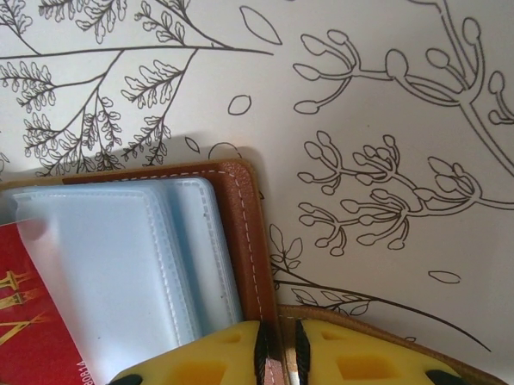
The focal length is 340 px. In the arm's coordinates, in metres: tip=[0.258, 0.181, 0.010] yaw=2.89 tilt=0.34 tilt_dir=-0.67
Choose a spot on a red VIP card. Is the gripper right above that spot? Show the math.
Red VIP card: pixel (45, 376)
Spot straight below the gripper: (282, 334)
Error right in the picture ≈ -0.077 m
Error up in the picture ≈ -0.024 m
Picture right, in the arm's axes = (cos(yaw), sin(yaw)) = (cos(2.89), sin(2.89)) = (-0.969, 0.249)
Picture up, in the arm's axes = (-sin(yaw), cos(yaw)) = (-0.249, -0.969)
Move = error right · picture right + error up · picture up = -0.077 · (-0.969, 0.249) + (-0.024) · (-0.249, -0.969) = (0.081, 0.004) m
Goal = tip + move = (0.258, 0.181) + (0.081, 0.004) = (0.339, 0.185) m
Length of the move = √(0.081² + 0.004²) = 0.081 m
Lined up (within 0.02 m)? 0.081 ≥ 0.02, so no
